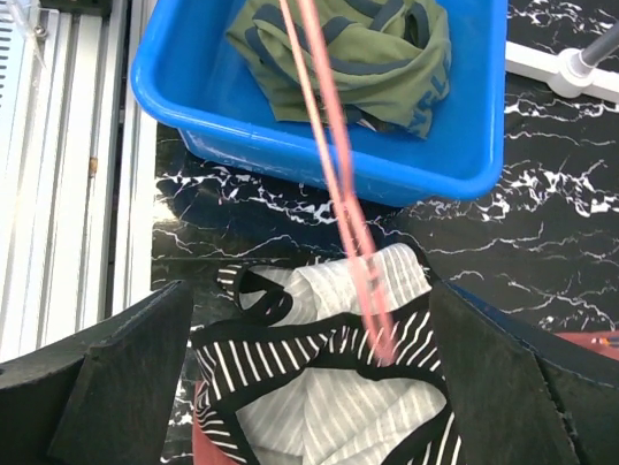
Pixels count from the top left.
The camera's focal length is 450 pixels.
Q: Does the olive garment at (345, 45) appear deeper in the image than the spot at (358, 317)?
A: yes
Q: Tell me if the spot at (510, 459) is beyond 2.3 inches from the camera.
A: yes
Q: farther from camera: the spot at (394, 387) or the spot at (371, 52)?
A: That's the spot at (371, 52).
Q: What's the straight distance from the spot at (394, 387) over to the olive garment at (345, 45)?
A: Close to 12.4 inches.
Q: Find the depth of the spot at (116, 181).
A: Looks like 17.4 inches.
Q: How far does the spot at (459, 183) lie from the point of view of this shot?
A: Its depth is about 14.3 inches.
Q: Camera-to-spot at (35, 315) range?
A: It's 15.4 inches away.
